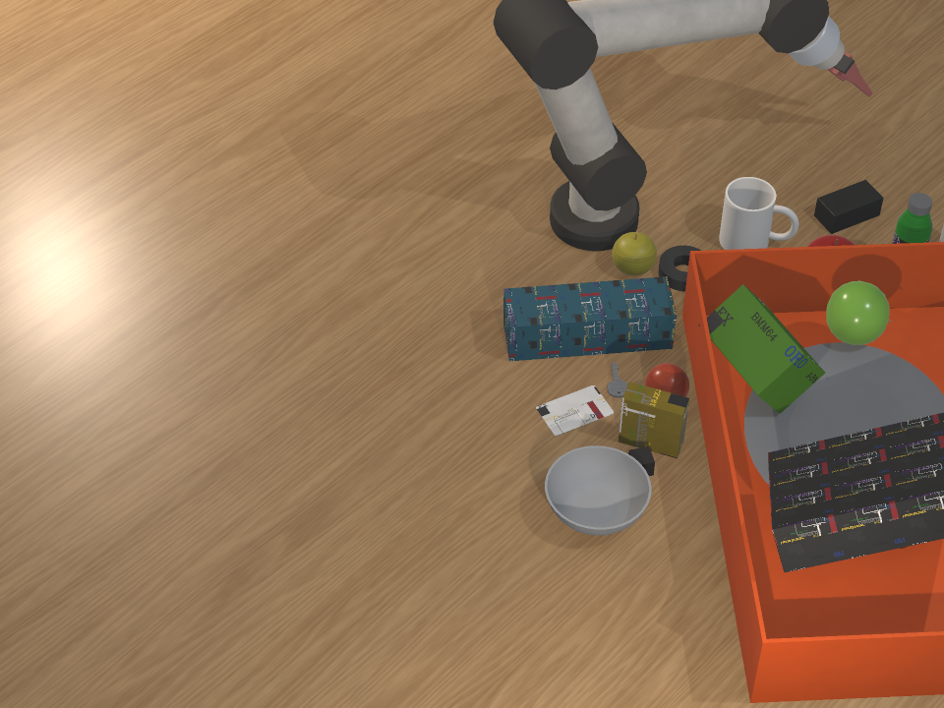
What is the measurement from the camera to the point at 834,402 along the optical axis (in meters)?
2.363

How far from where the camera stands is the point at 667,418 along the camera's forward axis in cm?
230.0

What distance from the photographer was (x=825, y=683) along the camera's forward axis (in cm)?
208.9

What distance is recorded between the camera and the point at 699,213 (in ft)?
8.685

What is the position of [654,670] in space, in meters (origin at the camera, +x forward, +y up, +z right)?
(2.140, -0.359, 0.207)

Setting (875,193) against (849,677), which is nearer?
(849,677)

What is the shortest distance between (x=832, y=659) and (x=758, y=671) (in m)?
0.081

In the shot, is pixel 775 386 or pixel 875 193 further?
pixel 875 193

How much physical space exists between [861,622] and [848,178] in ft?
2.522

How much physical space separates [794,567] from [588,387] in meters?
0.470

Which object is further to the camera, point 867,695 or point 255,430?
point 255,430

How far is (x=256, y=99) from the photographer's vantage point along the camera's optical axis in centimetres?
281.3

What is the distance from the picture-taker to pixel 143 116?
2.787 metres

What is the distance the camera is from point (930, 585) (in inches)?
87.23

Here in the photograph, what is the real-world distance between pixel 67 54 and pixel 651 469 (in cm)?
117.6

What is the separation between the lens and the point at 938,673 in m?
2.085

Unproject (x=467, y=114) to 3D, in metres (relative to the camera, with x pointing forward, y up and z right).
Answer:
(2.790, 0.354, -0.007)
